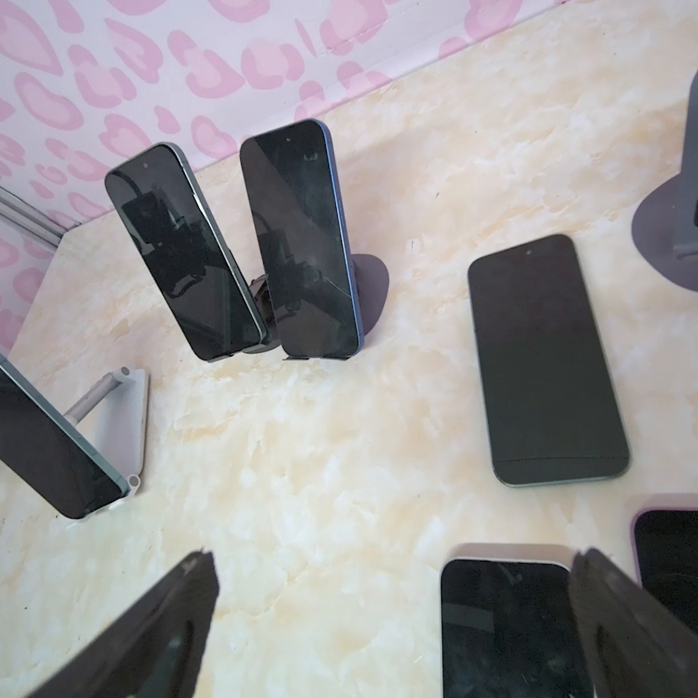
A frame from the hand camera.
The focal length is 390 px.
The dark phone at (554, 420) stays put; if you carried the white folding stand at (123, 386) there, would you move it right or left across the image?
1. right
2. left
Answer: 1. right
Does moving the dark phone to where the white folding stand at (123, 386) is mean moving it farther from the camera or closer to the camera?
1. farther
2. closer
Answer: 1. farther
